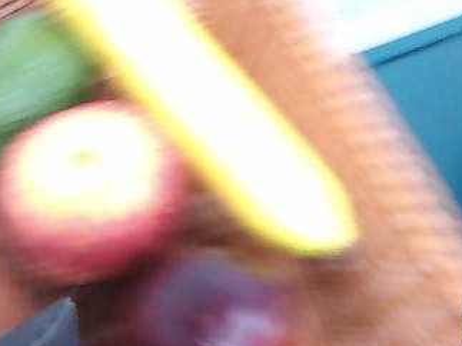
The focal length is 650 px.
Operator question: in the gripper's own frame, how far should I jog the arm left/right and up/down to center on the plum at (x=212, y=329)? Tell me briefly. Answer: You'd move 2.2 cm left and 6.1 cm down.
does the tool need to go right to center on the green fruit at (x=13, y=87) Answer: No.
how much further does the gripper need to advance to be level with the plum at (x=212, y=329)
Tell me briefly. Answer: About 8.2 cm, forward only.
